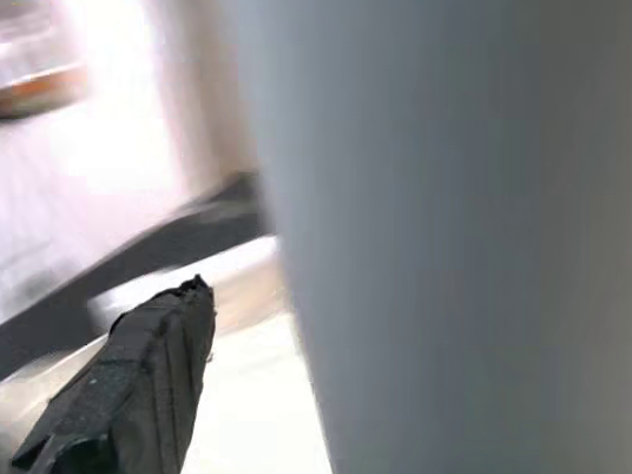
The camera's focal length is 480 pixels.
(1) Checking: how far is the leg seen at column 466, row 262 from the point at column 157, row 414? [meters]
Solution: 0.050 m
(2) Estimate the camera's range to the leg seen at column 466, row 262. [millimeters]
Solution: 48 mm
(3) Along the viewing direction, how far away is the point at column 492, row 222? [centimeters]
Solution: 4.6 cm
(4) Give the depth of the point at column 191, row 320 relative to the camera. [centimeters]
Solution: 8.9 cm
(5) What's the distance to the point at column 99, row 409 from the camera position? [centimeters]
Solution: 6.1 cm
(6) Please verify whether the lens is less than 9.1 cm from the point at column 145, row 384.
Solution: Yes
